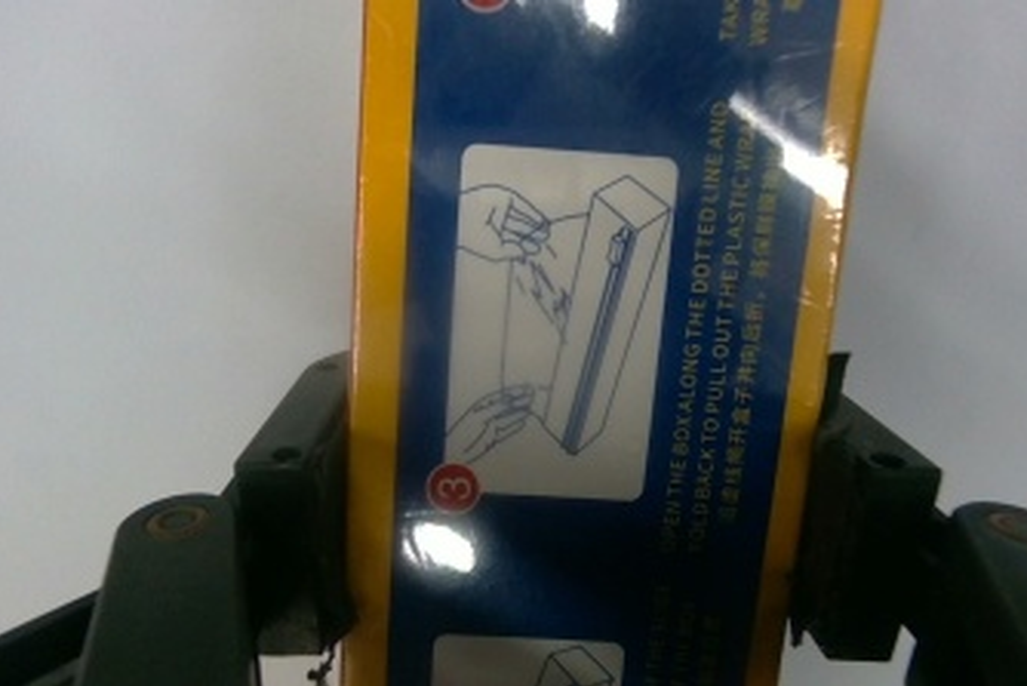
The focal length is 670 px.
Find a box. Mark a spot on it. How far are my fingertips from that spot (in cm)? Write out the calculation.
Where the fingertips would meet: pixel (537, 407), depth ≈ 11.2 cm
Box: pixel (607, 149), depth ≈ 7.5 cm
Ahead = object depth − fingertip depth = 7.5 − 11.2 = -3.7 cm
Right of the fingertips ≈ 0.5 cm
Down from the fingertips ≈ -3.1 cm
Straight-line distance = √(ahead² + right² + down²) = √((-3.7)² + 0.5² + (-3.1)²) = 4.9 cm
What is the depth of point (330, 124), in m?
0.134
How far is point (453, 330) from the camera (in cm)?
8.0
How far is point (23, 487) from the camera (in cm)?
14.6
